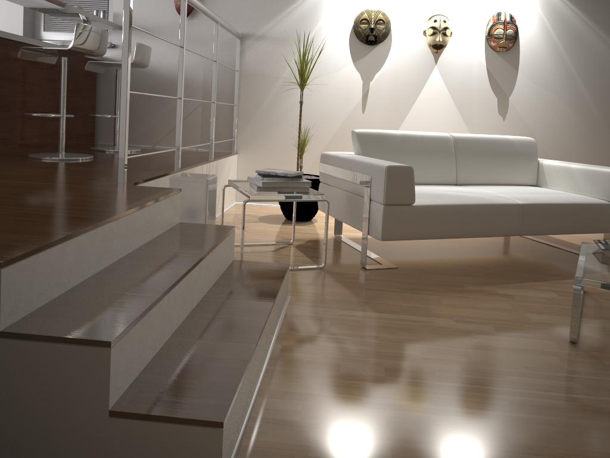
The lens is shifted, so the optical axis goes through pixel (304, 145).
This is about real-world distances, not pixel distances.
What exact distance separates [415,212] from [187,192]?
1.16m

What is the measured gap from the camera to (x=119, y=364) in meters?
1.16

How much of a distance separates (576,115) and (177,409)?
4.19 meters

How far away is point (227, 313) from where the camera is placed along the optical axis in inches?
66.3

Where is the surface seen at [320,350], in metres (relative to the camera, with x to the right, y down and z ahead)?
(0.05, 0.71, 1.79)

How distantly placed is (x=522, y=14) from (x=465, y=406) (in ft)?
12.0

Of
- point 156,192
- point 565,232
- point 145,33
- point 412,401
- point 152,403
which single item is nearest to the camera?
point 152,403

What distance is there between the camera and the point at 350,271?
9.00 ft

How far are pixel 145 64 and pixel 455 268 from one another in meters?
2.83

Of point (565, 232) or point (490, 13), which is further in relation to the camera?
point (490, 13)

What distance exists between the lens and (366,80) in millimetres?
4494

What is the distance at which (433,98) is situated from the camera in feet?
14.6

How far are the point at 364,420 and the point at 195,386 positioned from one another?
0.48 metres

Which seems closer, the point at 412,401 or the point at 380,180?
the point at 412,401

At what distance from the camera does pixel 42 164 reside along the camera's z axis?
293 centimetres

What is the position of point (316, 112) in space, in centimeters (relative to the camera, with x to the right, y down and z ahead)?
(10, -29, 454)

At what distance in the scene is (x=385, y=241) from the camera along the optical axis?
3463mm

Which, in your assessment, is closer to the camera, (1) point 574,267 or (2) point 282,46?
(1) point 574,267

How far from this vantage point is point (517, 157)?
12.1 feet

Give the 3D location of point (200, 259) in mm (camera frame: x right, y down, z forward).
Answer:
(-354, 385, 1767)

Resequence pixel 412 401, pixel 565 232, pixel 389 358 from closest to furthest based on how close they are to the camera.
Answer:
pixel 412 401 < pixel 389 358 < pixel 565 232

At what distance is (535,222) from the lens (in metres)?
2.98

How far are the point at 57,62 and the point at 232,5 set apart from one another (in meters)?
1.50
